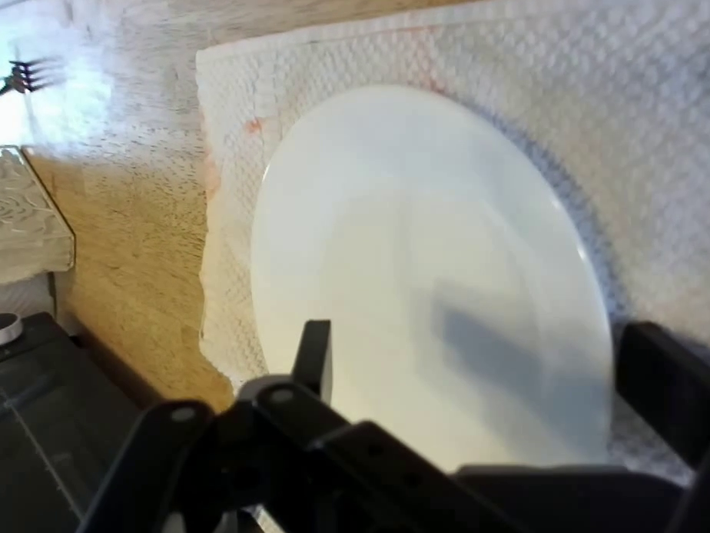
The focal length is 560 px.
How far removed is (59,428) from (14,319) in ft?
0.51

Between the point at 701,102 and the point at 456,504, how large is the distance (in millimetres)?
117

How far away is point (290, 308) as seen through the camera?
272mm

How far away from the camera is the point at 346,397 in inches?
9.98

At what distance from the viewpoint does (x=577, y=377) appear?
0.17 meters

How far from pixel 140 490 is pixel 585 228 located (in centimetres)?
13.3

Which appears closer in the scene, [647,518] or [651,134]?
[647,518]

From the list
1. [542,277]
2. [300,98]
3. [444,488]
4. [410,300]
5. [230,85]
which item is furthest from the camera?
[230,85]

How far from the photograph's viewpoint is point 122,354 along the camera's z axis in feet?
1.63

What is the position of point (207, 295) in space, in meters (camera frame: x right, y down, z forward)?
(-0.088, 0.018, 0.340)

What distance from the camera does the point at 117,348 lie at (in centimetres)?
50.1

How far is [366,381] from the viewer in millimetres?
241

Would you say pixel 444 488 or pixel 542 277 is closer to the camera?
pixel 444 488

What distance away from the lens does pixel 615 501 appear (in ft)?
0.29

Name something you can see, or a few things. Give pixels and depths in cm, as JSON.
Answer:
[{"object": "white round plate", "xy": [399, 224], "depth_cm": 20.8}, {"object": "paper towel", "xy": [691, 184], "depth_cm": 14.0}]

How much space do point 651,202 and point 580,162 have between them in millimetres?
23

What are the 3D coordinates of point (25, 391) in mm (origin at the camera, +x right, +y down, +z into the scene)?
(-260, 99, 455)

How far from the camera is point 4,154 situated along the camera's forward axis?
0.58 m
